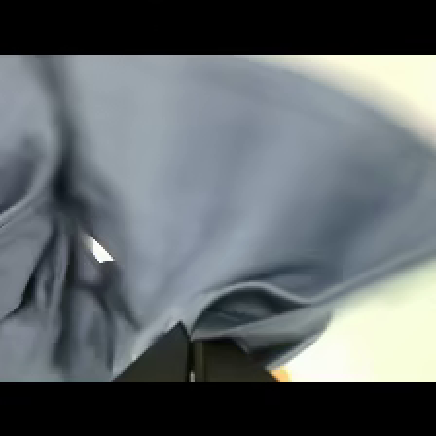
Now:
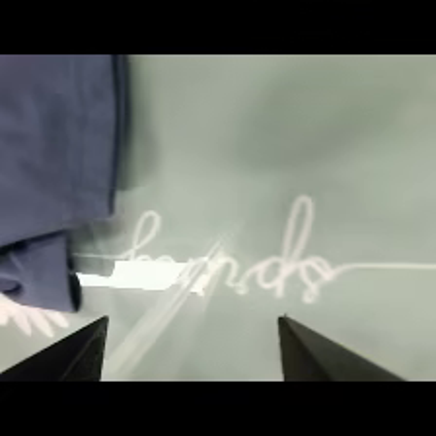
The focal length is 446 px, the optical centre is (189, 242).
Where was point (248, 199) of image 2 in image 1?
out of view
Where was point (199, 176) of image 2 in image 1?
out of view
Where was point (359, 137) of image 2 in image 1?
out of view
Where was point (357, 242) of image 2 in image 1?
out of view
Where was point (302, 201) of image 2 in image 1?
out of view
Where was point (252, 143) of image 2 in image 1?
out of view
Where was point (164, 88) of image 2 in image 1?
out of view
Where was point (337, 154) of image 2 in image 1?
out of view
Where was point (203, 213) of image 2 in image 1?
out of view
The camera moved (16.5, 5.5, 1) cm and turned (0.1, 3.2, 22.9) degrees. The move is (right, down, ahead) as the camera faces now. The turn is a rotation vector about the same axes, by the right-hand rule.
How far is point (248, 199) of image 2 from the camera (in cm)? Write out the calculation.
Same point in image 1: out of view, so can't triangulate
Depth ≈ 18.2 cm
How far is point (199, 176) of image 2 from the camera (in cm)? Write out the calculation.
Same point in image 1: out of view, so can't triangulate
Depth ≈ 18.6 cm
